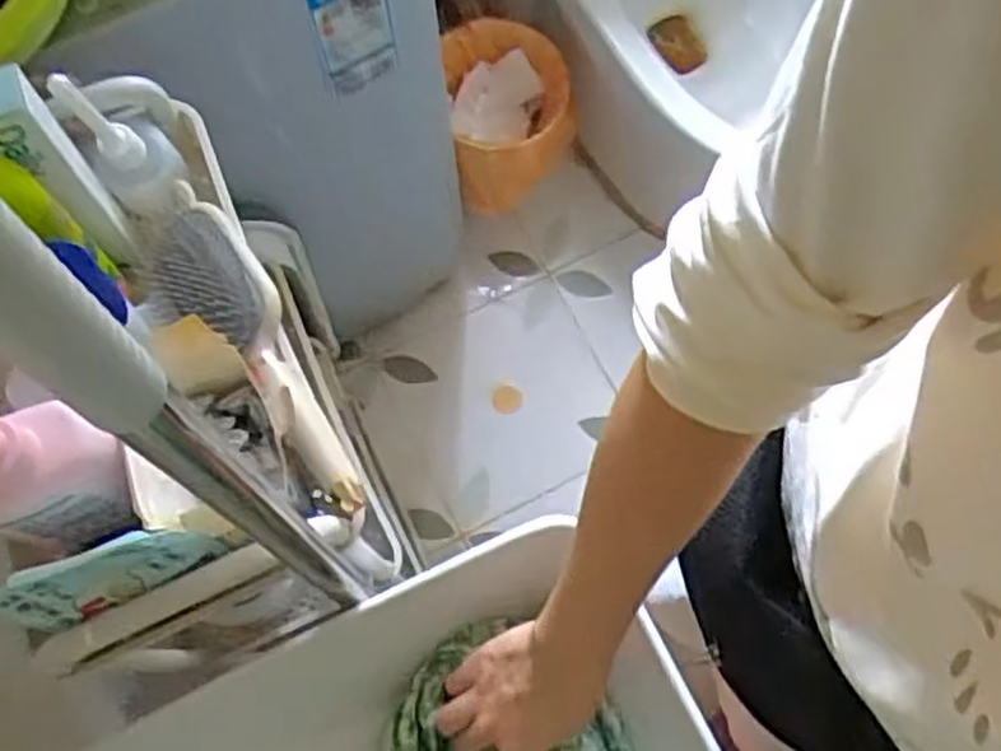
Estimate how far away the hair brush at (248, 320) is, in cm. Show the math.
Edges: (157, 218), (365, 505)
True size across the line of sight ≈ 21.1 cm
Apparent size = √((365 - 157)² + (505 - 218)²) = 354 px
Focal length ≈ 940 px
Distance = focal length · true size / apparent size = 940 · 21.1 / 354 = 56.0 cm
